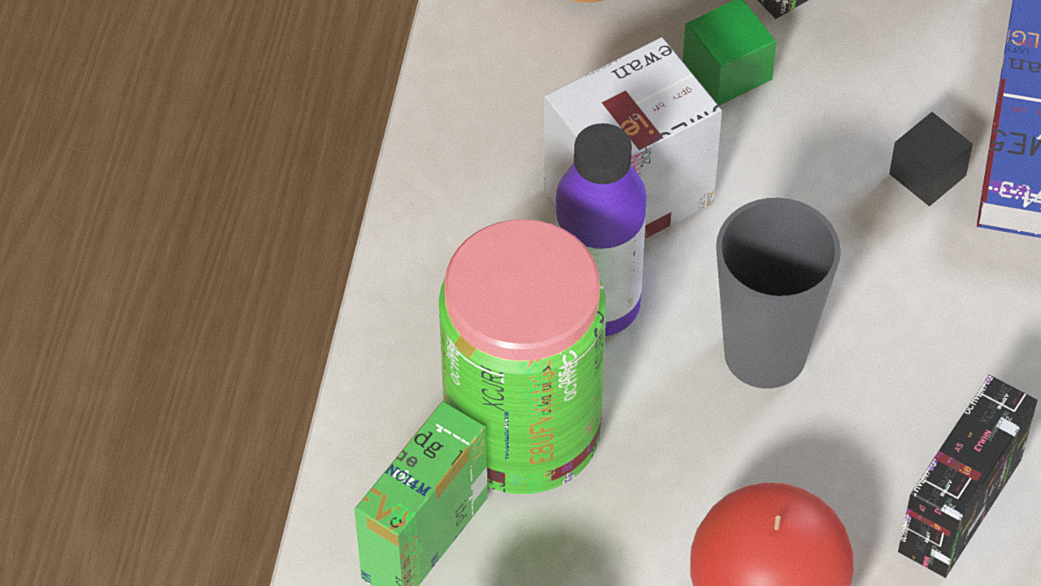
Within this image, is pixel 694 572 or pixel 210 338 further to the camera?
pixel 210 338

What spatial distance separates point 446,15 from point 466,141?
9.3cm

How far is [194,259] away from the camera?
8.497 feet

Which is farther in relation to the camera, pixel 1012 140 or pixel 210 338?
pixel 210 338

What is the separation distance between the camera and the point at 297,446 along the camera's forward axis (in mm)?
2488

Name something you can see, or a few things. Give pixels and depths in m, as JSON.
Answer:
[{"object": "cube", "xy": [930, 159], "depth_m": 1.704}, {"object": "jar", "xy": [525, 350], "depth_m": 1.500}]

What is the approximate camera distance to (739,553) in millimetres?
1520

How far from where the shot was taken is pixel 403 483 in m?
1.54

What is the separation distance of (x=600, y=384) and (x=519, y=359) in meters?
0.09

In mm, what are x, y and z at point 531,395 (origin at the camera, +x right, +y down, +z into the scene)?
(6, 52, 1531)

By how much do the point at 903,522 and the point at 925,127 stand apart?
25.8 cm

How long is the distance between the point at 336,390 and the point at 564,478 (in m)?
0.14

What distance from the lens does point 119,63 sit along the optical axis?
270.6cm

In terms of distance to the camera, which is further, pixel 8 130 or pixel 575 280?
pixel 8 130

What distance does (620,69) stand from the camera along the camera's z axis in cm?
166.5

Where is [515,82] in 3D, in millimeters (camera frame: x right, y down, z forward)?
(-3, -124, 1773)

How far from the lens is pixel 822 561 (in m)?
1.52

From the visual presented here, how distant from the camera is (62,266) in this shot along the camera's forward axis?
258.6 centimetres
